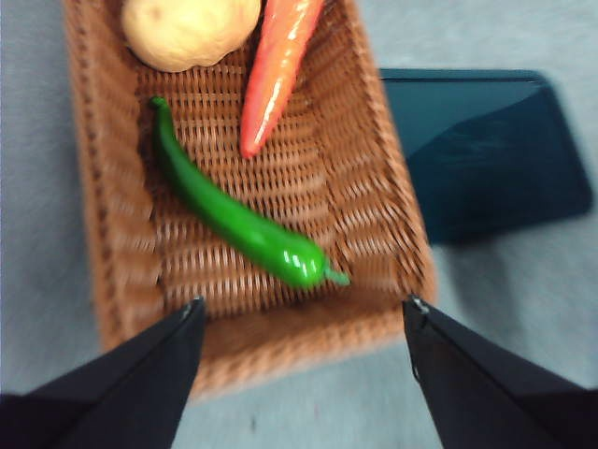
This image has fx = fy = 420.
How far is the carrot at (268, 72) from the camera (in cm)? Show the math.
Physical size ≈ 3.2 cm
Edge pixels: (252, 67), (295, 82)
Size in pixels = sqrt((295 - 252)^2 + (82 - 67)^2) = 46 px
Distance from the camera = focal length * physical size / size in pixels = 420 * 3.2 / 46 = 29.2 cm
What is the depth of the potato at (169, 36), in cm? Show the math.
Physical size ≈ 8.1 cm
Edge pixels: (125, 36), (249, 36)
Size in pixels = 249 - 125 = 124 px
Distance from the camera = focal length * physical size / size in pixels = 420 * 8.1 / 124 = 27.4 cm
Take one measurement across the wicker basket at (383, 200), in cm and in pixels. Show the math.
Physical size ≈ 19.9 cm
Edge pixels: (85, 202), (406, 169)
Size in pixels = sqrt((406 - 85)^2 + (202 - 169)^2) = 323 px
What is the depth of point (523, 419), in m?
0.07
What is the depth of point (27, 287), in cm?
25.2
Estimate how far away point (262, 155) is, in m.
0.32
